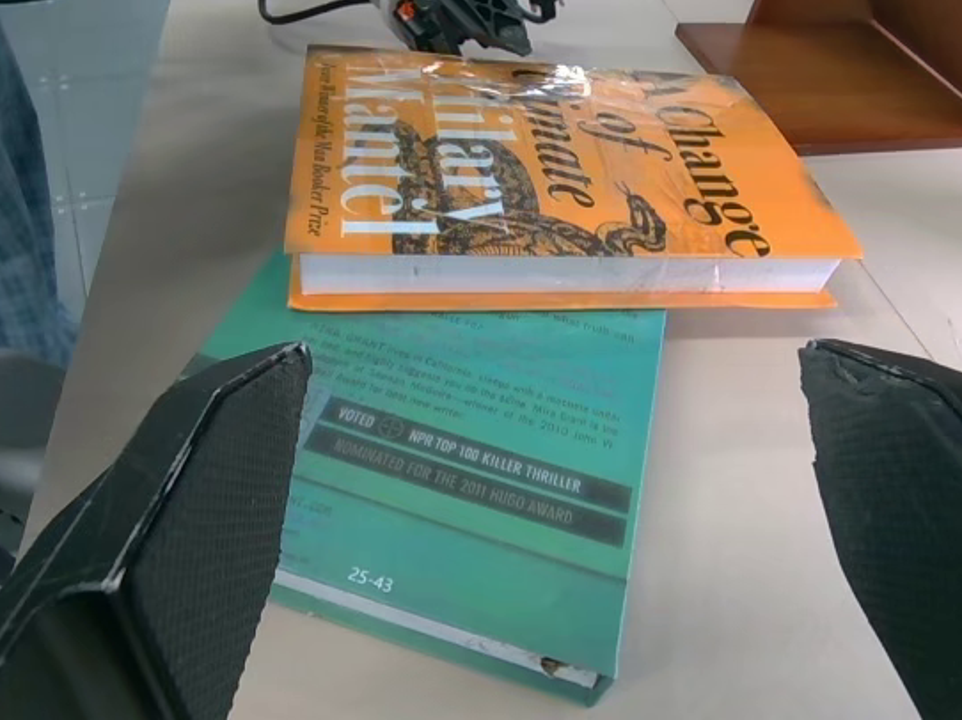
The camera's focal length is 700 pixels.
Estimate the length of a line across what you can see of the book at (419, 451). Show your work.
Actual size ≈ 12.5 cm
Opposite edges: (391, 639), (440, 315)
Size in the image = √((440 − 391)² + (639 − 315)²) = 328 px
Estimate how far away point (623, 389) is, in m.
0.280
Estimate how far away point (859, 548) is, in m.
0.084
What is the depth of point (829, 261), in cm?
32.7
